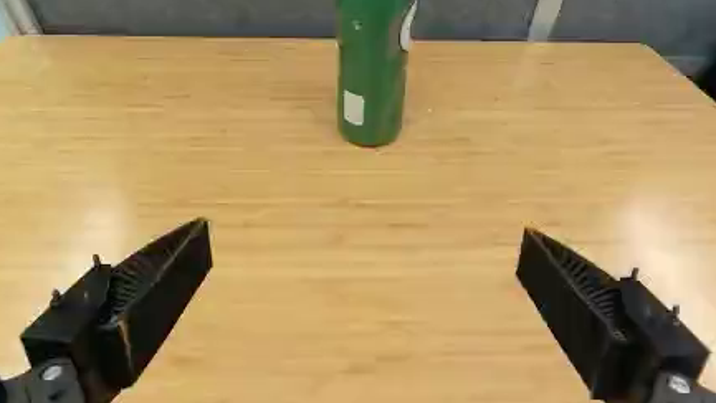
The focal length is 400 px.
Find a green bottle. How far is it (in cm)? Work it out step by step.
Pixel: (369, 55)
Opposite edges: (336, 35), (410, 35)
Span in pixels = 410 - 336 = 74 px
True span ≈ 6.9 cm
Distance from the camera = focal length × true span / span in pixels = 400 × 6.9 / 74 = 37.3 cm
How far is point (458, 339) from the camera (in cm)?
28.3
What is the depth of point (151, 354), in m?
0.134
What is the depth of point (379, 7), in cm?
33.7
